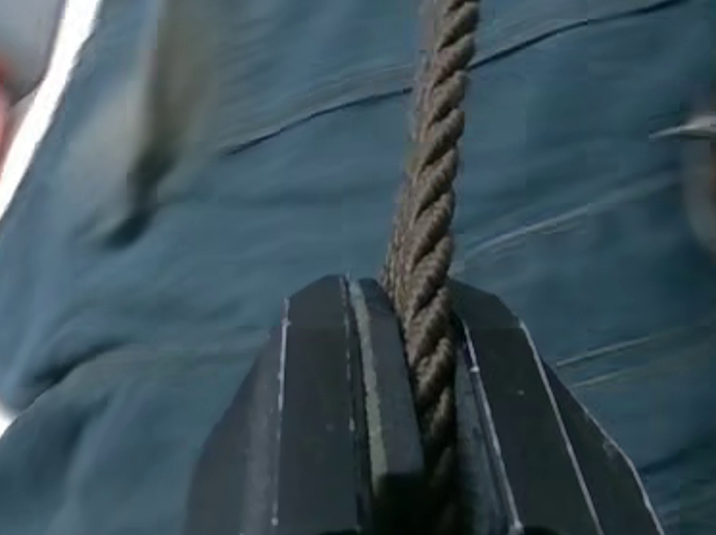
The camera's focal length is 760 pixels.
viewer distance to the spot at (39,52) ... 433 mm
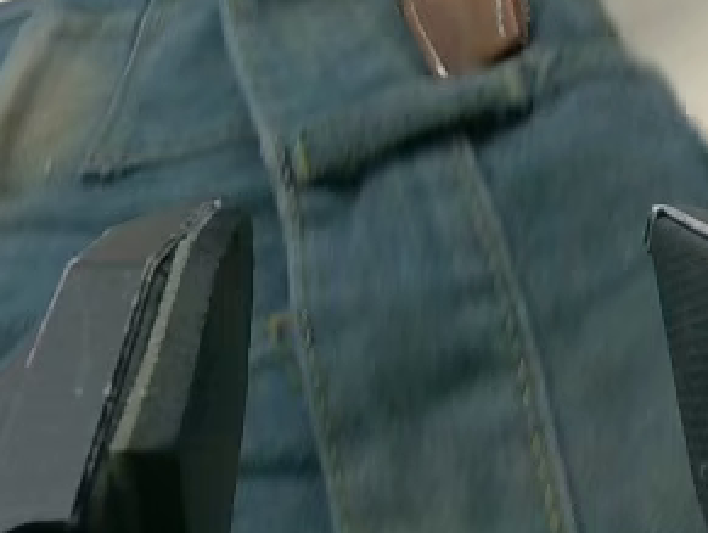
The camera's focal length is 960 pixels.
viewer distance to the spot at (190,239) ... 78 mm
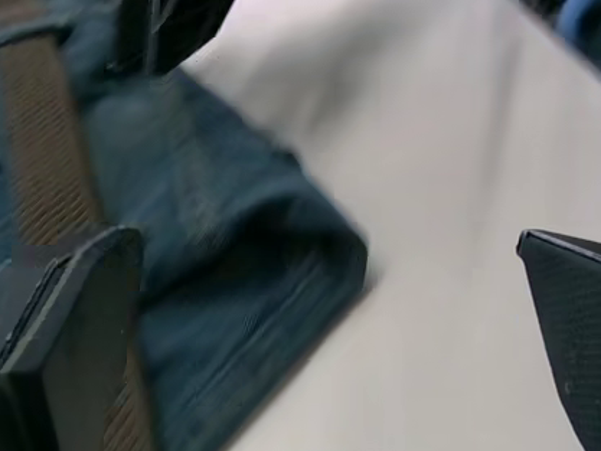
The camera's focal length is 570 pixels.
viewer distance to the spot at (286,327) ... 179 mm
